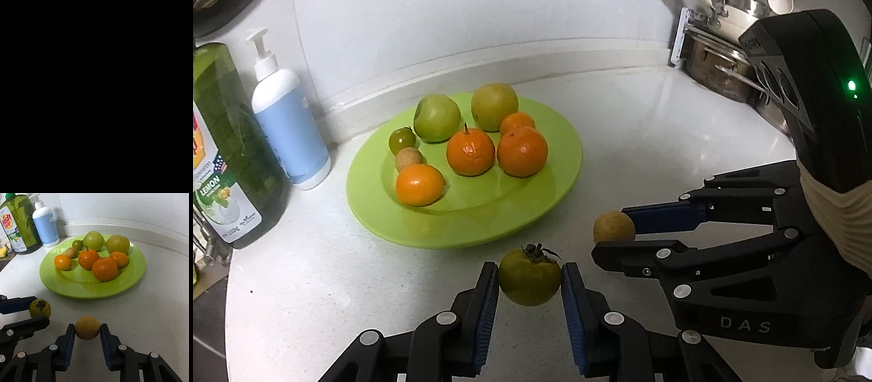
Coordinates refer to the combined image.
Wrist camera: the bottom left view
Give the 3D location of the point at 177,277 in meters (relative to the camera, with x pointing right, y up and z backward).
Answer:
(0.185, 0.026, -0.191)

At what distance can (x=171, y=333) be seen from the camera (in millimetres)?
121

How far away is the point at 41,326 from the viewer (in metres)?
0.104

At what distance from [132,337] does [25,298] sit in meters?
0.151

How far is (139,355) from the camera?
0.067m

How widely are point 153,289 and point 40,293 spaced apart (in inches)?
8.29

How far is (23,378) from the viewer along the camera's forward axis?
0.037m

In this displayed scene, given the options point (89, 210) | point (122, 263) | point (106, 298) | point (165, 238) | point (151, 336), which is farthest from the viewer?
point (89, 210)

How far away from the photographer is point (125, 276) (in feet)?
0.580

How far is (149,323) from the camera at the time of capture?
13.6 cm

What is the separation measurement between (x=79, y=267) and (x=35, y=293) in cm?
10.3

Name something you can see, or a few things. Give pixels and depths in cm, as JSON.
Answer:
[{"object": "green dish soap bottle", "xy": [21, 223], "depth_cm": 22.7}, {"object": "tomato", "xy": [40, 308], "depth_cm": 11.1}, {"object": "plate", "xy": [139, 274], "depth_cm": 17.3}, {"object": "white-blue pump bottle", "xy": [45, 225], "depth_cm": 25.4}, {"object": "small tan round fruit", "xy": [87, 327], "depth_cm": 10.6}]

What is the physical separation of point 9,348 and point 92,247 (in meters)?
0.236

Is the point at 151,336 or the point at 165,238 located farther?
the point at 165,238

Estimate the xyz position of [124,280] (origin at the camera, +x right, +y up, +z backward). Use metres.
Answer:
(0.048, 0.011, -0.169)

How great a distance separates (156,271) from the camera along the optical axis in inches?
8.12

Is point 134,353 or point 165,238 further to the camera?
point 165,238

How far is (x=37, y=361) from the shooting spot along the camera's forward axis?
0.189ft
